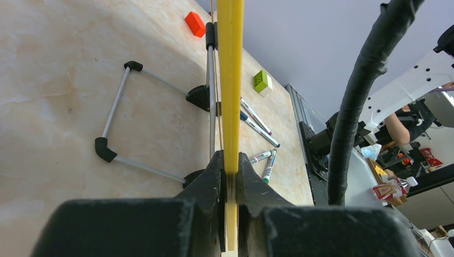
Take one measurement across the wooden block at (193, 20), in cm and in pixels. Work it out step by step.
Actual span ≈ 5.6 cm
Endpoints: (189, 13), (202, 35)
Span in pixels = √((202 − 189)² + (35 − 13)²) = 26 px
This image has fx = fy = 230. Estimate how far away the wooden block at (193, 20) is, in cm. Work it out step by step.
Depth = focal length × actual span / span in pixels = 230 × 5.6 / 26 = 49.5 cm
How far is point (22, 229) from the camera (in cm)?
15.3
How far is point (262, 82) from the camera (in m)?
0.589
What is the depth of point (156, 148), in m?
0.269
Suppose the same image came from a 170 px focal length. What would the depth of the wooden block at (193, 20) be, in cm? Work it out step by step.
Depth = focal length × actual span / span in pixels = 170 × 5.6 / 26 = 36.6 cm
